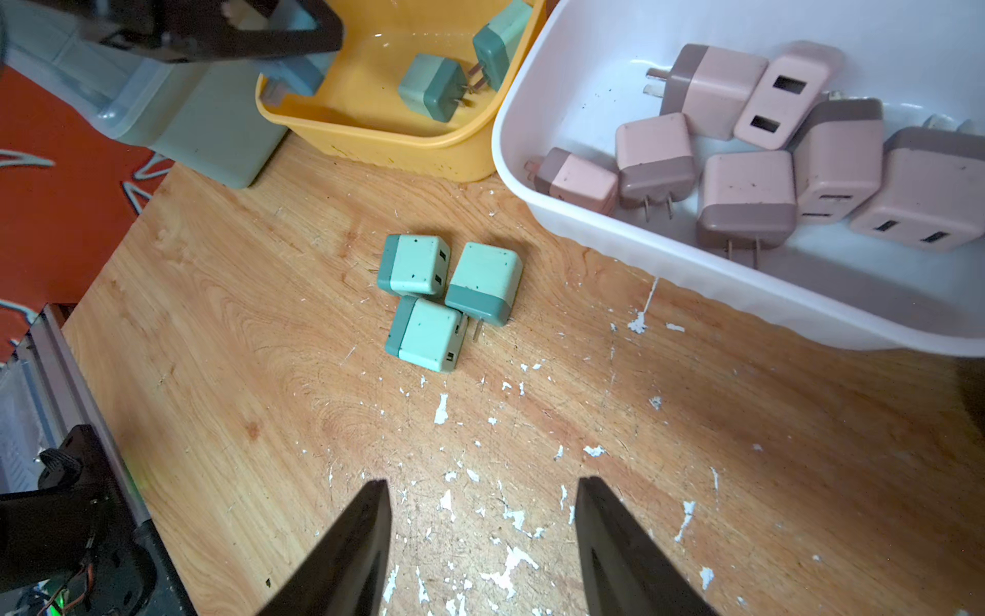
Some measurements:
**Please tell me the depth of the white box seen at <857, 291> as seen from the camera. Round it.**
18 cm

**Please tell me the depth of the mint green plug seen at <426, 337> as seen from the camera. Round it.**
23 cm

**Please tell me the depth of the yellow plastic tub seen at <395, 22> as seen from the camera. Round it.**
35 cm

